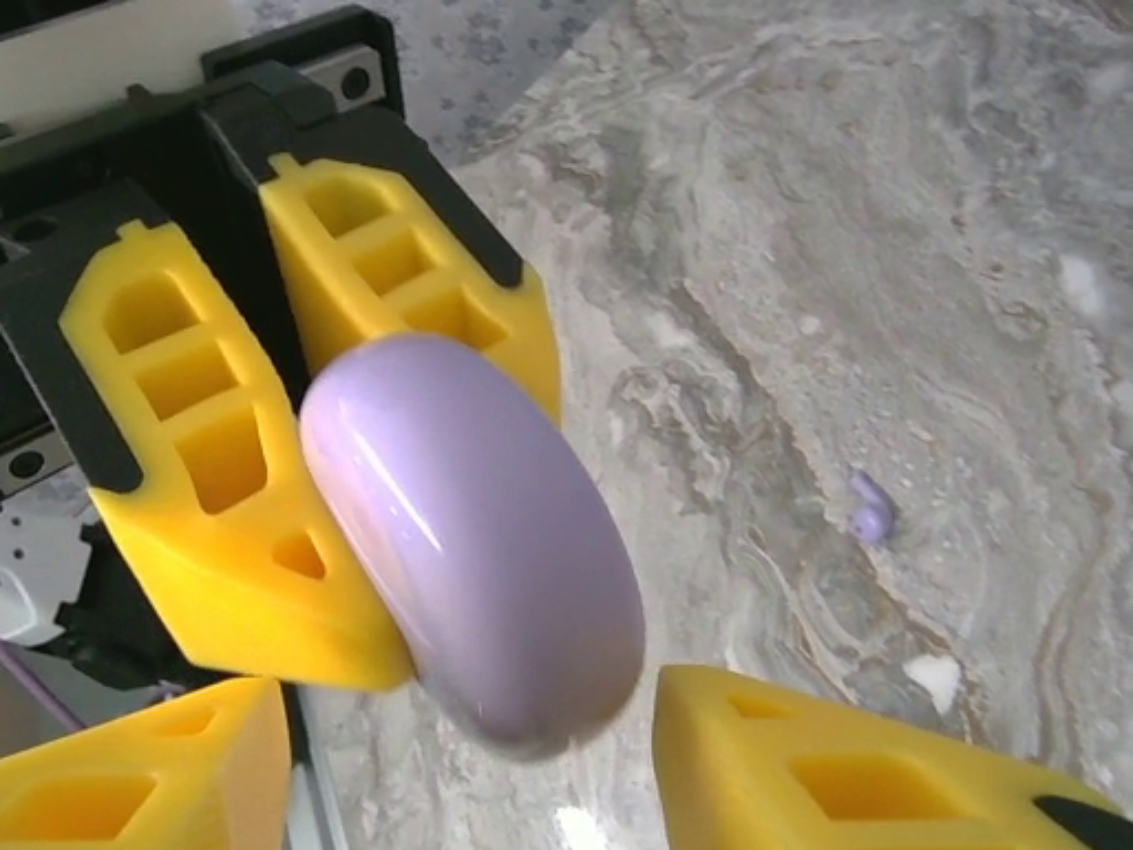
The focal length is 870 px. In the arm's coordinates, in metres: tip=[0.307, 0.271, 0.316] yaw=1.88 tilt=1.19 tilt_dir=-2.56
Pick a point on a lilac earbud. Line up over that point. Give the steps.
Lilac earbud: at (871, 502)
Spot straight below the gripper: (469, 711)
Gap right in the picture: about 0.012 m
Gap up in the picture: about 0.157 m
Picture right, in the arm's axes = (cos(yaw), sin(yaw)) = (cos(1.88), sin(1.88)) = (-0.304, 0.953)
Picture up, in the arm's axes = (-sin(yaw), cos(yaw)) = (-0.953, -0.304)
Move = gap right * picture right + gap up * picture up = 0.012 * (-0.304, 0.953) + 0.157 * (-0.953, -0.304) = (-0.153, -0.036) m
Goal = tip + move = (0.307, 0.271) + (-0.153, -0.036) = (0.154, 0.235) m
Distance to move = sqrt((-0.153)^2 + (-0.036)^2) = 0.157 m
Lined up before the move (within 0.02 m)? 0.157 >= 0.02, so no
